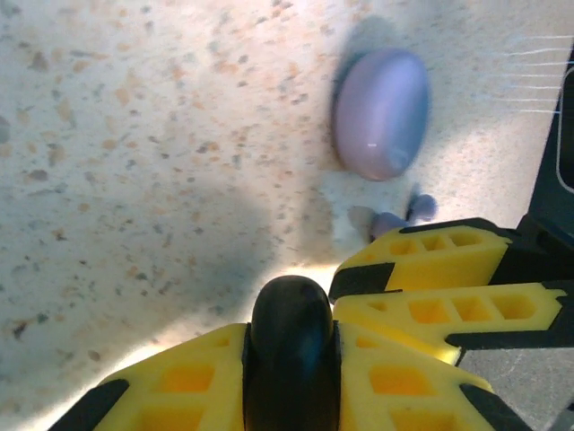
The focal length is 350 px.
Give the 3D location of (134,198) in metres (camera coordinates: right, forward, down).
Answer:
(-0.036, 0.081, -0.004)

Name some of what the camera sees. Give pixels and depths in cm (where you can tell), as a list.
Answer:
- black rounded charging case (289, 310): 7.8 cm
- lilac charging case (381, 112): 11.7 cm
- pale lilac earbud (399, 215)

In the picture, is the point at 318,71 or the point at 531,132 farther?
the point at 531,132

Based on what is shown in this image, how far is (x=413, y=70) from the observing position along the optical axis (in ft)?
0.406

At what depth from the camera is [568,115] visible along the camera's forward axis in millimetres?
549

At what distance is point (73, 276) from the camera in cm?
7.6

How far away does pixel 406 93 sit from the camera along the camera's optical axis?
124 mm

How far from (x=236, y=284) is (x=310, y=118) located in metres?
0.061

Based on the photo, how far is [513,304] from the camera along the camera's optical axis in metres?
0.101

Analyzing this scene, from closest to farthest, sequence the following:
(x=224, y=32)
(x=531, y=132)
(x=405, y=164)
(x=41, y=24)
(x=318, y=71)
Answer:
1. (x=41, y=24)
2. (x=224, y=32)
3. (x=318, y=71)
4. (x=405, y=164)
5. (x=531, y=132)

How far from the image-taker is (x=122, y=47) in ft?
0.233

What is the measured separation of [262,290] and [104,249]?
0.039m

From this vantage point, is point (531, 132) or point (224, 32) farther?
point (531, 132)

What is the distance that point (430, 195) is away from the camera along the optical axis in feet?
0.722

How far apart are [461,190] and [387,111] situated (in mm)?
180

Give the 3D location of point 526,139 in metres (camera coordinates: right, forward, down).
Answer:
(0.284, 0.409, -0.089)

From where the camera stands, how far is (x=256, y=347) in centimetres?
7.5

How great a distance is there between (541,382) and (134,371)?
9.5cm
